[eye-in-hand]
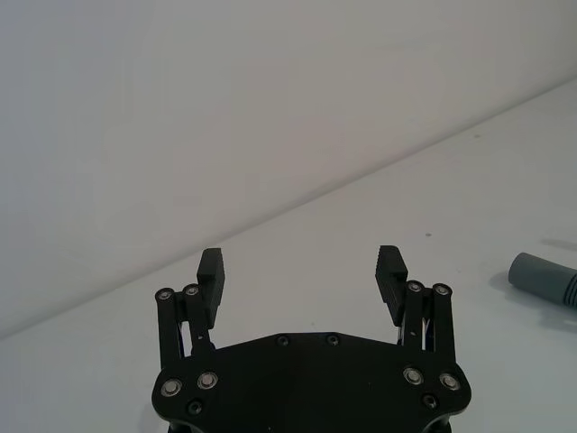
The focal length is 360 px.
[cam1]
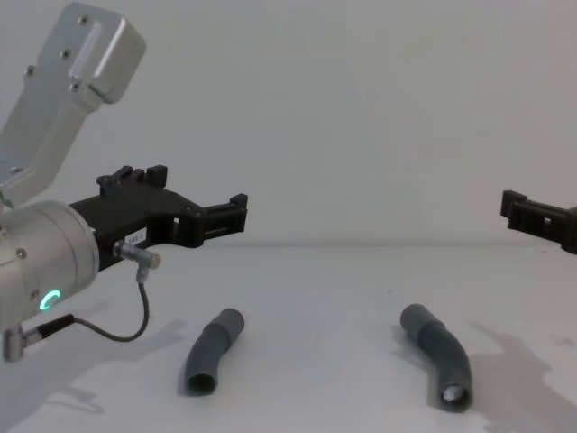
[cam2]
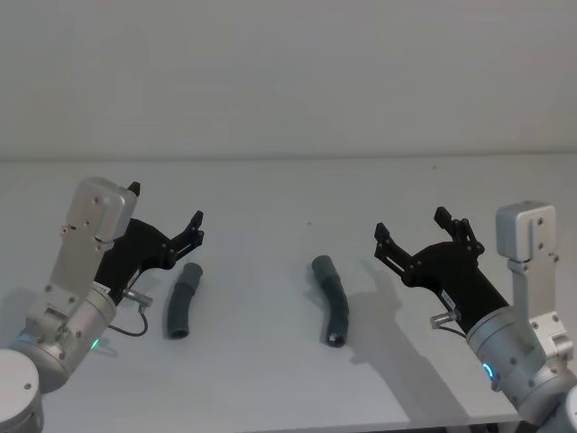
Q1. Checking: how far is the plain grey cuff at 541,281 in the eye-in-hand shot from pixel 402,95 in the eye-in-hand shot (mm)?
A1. Estimated: 331 mm.

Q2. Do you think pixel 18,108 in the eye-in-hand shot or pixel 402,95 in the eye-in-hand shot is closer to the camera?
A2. Pixel 18,108 in the eye-in-hand shot is closest.

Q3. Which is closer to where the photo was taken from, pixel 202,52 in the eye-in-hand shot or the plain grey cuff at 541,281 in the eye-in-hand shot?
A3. Pretty sure it's the plain grey cuff at 541,281 in the eye-in-hand shot.

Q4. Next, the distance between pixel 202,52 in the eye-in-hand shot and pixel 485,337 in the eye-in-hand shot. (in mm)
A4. 364 mm or so.

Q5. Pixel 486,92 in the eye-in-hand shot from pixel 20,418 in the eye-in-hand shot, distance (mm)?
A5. Around 738 mm.

